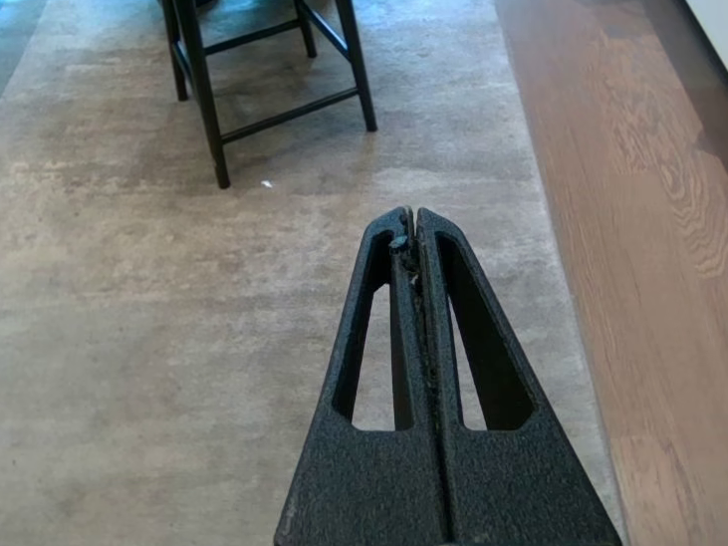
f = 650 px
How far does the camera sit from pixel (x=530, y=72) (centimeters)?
174 centimeters
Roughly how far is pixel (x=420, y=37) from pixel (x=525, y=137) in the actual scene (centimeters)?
50 centimeters
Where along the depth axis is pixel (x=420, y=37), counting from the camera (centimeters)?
186 centimeters
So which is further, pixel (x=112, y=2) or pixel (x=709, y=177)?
pixel (x=112, y=2)
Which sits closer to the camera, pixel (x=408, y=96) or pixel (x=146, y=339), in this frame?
pixel (x=146, y=339)
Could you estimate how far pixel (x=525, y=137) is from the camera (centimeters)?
159 centimeters
